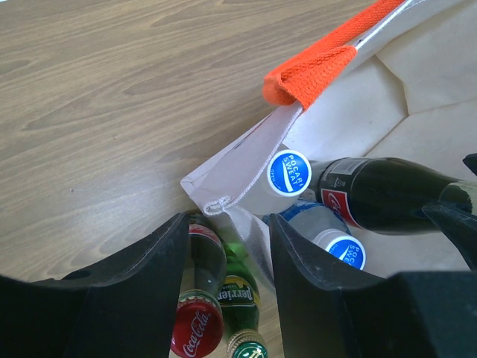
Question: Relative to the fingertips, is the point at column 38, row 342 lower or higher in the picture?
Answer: Lower.

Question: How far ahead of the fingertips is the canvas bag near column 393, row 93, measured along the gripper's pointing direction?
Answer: ~28.3 centimeters.

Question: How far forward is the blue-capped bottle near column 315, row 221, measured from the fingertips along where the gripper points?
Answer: ~3.3 centimeters.

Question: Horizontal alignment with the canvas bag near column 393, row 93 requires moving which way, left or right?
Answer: Right.

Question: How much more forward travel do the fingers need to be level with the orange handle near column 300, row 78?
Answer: ~3.7 centimeters.

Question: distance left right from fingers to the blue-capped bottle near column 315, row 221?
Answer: Right 6.1 centimeters.

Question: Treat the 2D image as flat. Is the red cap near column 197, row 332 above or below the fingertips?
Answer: Below.

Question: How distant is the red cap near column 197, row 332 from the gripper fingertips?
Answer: ~5.4 centimeters.

